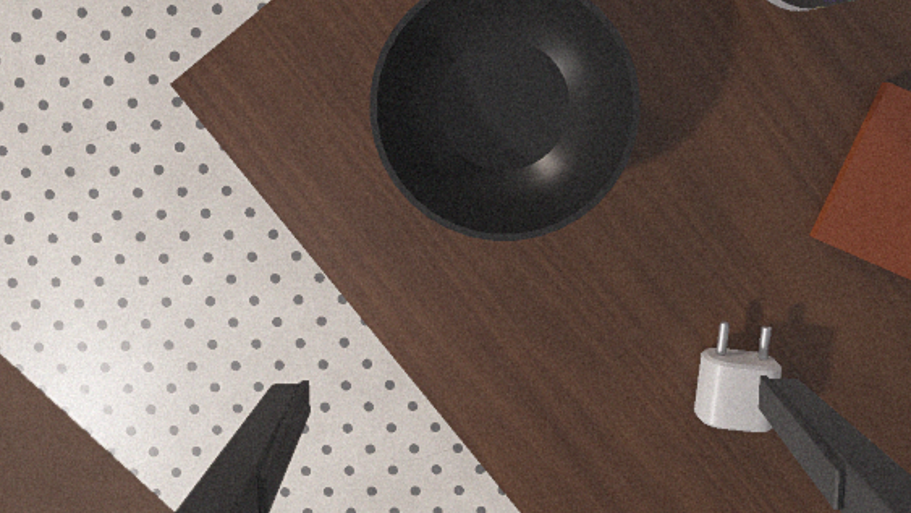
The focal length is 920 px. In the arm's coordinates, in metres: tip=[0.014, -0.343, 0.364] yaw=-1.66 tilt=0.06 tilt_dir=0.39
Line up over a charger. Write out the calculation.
Charger: pixel (733, 384)
Going straight down, the gripper lands at: (511, 193)
Error right in the image ≈ 0.098 m
Error up in the image ≈ -0.084 m
Image right, in the arm's axes = (cos(yaw), sin(yaw)) = (cos(-1.66), sin(-1.66)) = (-0.089, -0.996)
Image up, in the arm's axes = (-sin(yaw), cos(yaw)) = (0.996, -0.089)
Move = error right × image right + error up × image up = 0.098 × (-0.089, -0.996) + (-0.084) × (0.996, -0.089) = (-0.092, -0.090) m
Goal = tip + move = (0.014, -0.343) + (-0.092, -0.090) = (-0.078, -0.433) m
Distance to move = √((-0.092)² + (-0.090)²) = 0.129 m
Lined up already (within 0.02 m)? 0.129 ≥ 0.02, so no
